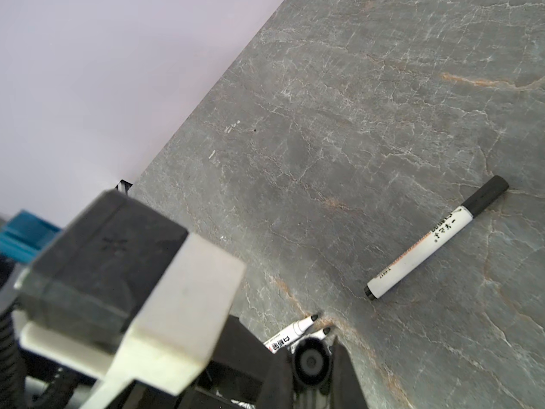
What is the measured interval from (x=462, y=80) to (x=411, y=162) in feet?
0.298

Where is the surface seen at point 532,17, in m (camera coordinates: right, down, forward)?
(0.241, -0.162, 0.236)

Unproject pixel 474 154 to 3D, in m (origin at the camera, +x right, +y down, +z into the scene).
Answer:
(0.175, -0.040, 0.230)

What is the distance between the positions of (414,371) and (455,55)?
0.281m

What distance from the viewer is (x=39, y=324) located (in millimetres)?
86

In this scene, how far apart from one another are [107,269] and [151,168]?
60.8 centimetres

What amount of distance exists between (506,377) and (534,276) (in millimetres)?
65

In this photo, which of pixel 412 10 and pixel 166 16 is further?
pixel 166 16

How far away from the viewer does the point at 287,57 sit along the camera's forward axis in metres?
0.470

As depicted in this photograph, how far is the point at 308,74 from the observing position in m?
0.420

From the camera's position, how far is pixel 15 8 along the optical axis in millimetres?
481

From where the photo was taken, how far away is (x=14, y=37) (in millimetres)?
500

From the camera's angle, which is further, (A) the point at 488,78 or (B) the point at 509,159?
(A) the point at 488,78

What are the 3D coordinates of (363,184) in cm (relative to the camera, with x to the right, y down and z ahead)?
(9.7, -2.0, 29.3)

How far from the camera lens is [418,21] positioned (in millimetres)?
322

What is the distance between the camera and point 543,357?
0.534 feet

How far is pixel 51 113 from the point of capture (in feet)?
1.890

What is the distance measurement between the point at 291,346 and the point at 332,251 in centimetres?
9.2

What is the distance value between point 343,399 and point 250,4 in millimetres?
642

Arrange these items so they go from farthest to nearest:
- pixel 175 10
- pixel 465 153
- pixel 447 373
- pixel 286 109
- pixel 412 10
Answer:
pixel 175 10, pixel 286 109, pixel 412 10, pixel 465 153, pixel 447 373

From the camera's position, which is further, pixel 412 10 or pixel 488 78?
pixel 412 10

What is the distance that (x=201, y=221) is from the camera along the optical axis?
456 mm

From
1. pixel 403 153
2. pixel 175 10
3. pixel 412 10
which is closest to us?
pixel 403 153
